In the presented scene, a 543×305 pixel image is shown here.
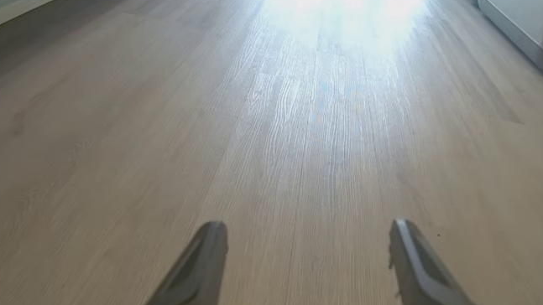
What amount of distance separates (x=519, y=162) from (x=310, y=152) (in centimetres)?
61.0

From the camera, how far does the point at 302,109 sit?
1206 mm

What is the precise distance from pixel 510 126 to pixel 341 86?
22.53 inches

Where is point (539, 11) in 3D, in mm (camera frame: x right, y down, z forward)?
(1209, -648, 1768)

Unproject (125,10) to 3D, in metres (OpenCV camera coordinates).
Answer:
(-0.559, -0.546, 1.695)

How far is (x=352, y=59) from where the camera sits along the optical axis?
1573 mm

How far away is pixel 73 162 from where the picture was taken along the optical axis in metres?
0.90

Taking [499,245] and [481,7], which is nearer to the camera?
[499,245]

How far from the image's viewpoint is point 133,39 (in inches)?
57.85

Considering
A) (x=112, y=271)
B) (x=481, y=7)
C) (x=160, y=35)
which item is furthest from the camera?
(x=481, y=7)

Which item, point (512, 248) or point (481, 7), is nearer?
point (512, 248)

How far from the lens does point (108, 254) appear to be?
711mm

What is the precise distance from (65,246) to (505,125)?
1.27 m

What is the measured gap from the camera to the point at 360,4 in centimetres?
226.2

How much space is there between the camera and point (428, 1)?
2.57m

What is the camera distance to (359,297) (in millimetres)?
673

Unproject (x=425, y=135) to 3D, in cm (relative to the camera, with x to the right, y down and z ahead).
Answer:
(44.5, -5.1, 116.0)

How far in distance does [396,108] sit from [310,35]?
61.8 cm

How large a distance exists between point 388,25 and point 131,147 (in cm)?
150.6

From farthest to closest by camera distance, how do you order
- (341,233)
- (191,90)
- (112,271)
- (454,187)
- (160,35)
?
(160,35) → (191,90) → (454,187) → (341,233) → (112,271)

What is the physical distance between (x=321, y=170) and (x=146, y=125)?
0.44 meters

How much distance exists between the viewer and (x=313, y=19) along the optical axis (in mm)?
1917

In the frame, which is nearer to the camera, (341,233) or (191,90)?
(341,233)
